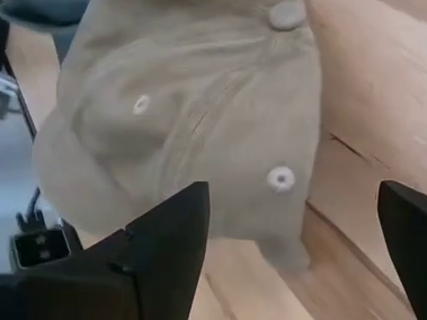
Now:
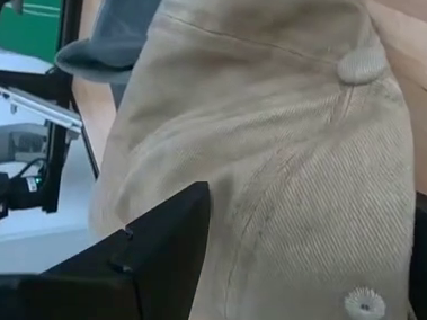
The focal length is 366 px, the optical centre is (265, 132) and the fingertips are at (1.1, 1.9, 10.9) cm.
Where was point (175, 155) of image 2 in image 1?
[130, 72]
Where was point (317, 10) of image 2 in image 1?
out of view
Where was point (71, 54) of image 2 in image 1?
[16, 5]
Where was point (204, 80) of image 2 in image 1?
[153, 16]
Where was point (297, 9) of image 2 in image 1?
out of view
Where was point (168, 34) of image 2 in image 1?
out of view
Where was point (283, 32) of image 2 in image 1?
out of view
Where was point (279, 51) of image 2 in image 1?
out of view
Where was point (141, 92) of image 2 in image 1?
[96, 21]
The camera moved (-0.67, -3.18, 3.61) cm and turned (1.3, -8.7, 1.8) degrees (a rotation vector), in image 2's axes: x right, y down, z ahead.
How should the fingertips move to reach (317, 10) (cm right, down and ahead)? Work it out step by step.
Match in image 1: out of view, so can't triangulate
Estimated depth: about 13.9 cm
Right of the camera = (x - centre x) * depth / focal length = (317 - 265) * 13.9 / 366 = 2.0 cm
Down from the camera = (y - centre y) * depth / focal length = (10 - 132) * 13.9 / 366 = -4.6 cm
Offset = (right, down, depth) - fingertips = (2.0, -4.6, 13.9) - (1.1, 1.9, 10.9) = (0.9, -6.5, 3.0) cm
Between the fingers? no
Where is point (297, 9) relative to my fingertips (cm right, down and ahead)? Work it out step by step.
Match in image 1: out of view, so can't triangulate
Estimated depth: about 13.9 cm
Right of the camera = (x - centre x) * depth / focal length = (297 - 265) * 13.9 / 366 = 1.2 cm
Down from the camera = (y - centre y) * depth / focal length = (9 - 132) * 13.9 / 366 = -4.7 cm
Offset = (right, down, depth) - fingertips = (1.2, -4.7, 13.9) - (1.1, 1.9, 10.9) = (0.1, -6.6, 3.0) cm
Between the fingers? no
